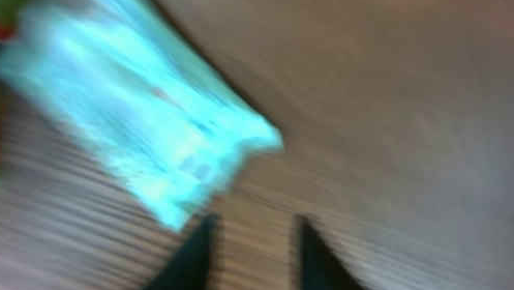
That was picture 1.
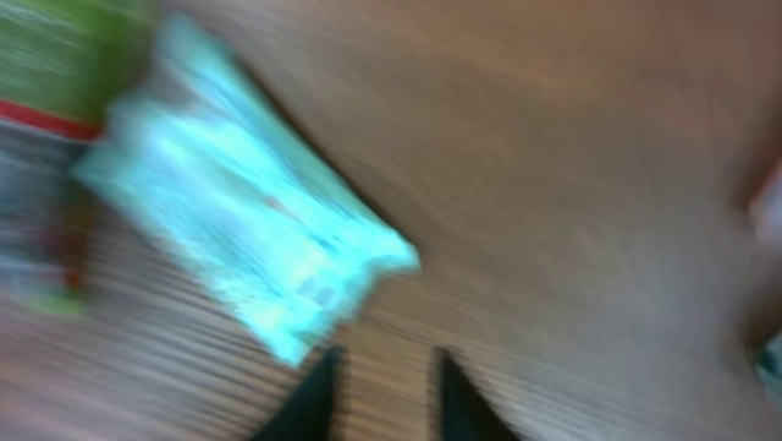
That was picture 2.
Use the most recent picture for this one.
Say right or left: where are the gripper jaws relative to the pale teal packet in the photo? right
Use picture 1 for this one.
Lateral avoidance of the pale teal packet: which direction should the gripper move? right
